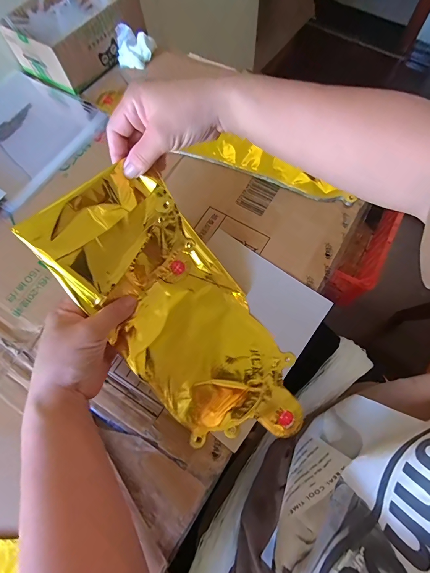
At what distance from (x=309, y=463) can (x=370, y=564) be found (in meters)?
0.147

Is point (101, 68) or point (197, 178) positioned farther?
point (101, 68)

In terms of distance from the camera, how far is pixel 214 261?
34.2 cm

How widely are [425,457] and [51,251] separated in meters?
0.323

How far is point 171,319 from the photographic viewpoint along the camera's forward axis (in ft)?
1.074

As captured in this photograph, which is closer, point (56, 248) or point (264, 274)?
point (56, 248)

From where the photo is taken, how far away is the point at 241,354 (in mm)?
336

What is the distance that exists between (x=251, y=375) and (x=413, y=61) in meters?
2.151

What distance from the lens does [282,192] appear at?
16.09 inches

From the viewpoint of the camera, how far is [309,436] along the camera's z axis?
1.220 feet

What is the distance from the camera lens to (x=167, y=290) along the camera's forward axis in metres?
0.325

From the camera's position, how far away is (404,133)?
0.241 m

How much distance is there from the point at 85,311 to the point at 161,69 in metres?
0.459

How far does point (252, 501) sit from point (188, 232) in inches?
13.29

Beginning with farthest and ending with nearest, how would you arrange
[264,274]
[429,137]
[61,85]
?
[61,85] → [264,274] → [429,137]

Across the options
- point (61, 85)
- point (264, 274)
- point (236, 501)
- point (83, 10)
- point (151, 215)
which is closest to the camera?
point (151, 215)

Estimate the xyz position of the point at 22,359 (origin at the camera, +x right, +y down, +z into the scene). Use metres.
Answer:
(-0.214, 0.082, 0.341)

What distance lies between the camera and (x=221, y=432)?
0.311m

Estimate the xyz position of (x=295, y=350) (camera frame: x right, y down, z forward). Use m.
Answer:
(0.094, 0.075, 0.358)

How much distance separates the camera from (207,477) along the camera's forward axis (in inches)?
11.93

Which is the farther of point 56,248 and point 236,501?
point 236,501

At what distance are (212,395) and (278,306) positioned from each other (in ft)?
0.424

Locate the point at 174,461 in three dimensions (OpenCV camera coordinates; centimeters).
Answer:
(-4.1, 17.5, 30.7)
